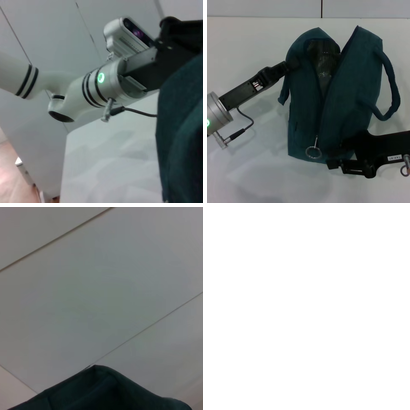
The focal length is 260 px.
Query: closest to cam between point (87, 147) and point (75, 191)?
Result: point (75, 191)
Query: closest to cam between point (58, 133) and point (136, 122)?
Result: point (136, 122)
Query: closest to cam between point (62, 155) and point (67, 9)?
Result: point (67, 9)
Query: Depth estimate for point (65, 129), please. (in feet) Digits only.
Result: 5.1
